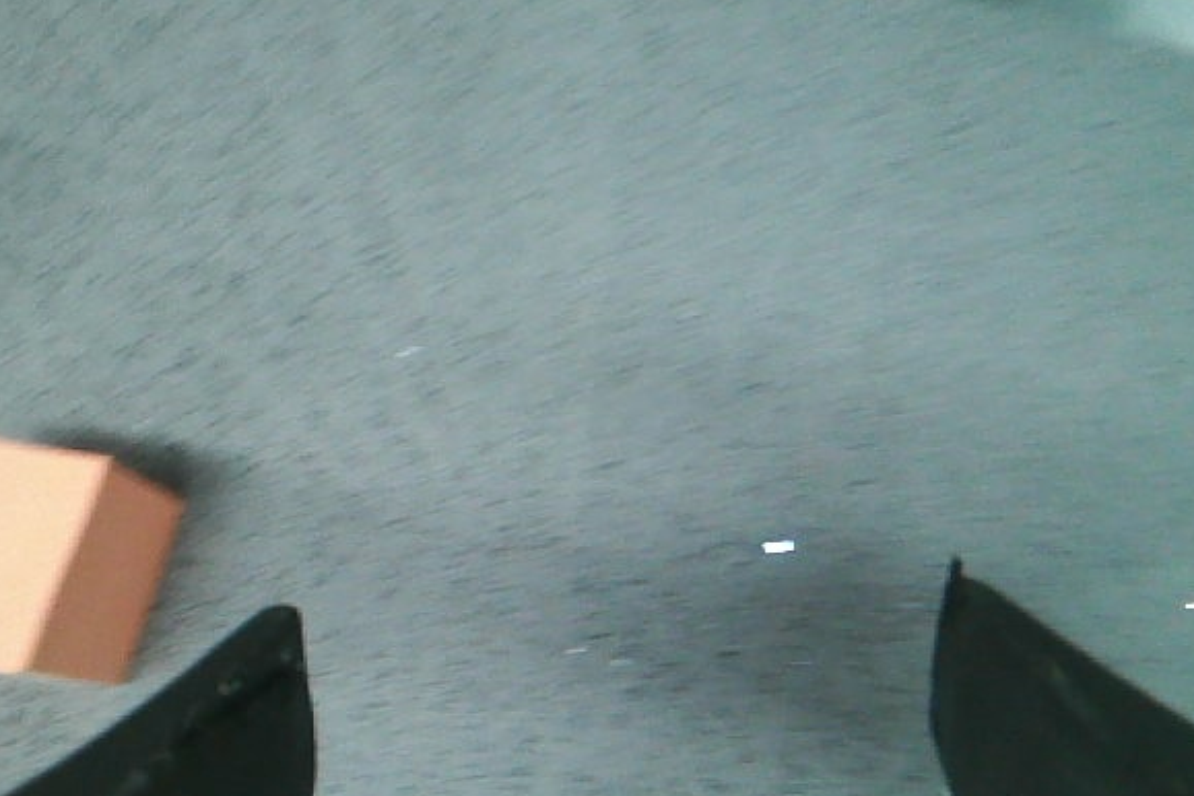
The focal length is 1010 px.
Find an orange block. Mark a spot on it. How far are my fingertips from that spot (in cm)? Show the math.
Where the fingertips would meet: at (629, 669), depth ≈ 11.7 cm
Orange block: at (62, 537), depth ≈ 28.0 cm
Forward = object depth - fingertip depth = 28.0 - 11.7 = 16.3 cm
Right of the fingertips ≈ -15.1 cm
Down from the fingertips ≈ 0.8 cm
Total distance = sqrt(forward^2 + right^2 + down^2) = sqrt(16.3^2 + (-15.1)^2 + 0.8^2) = 22.2 cm
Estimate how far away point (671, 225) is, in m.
0.389
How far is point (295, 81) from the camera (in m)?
0.400
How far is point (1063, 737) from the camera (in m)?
0.085
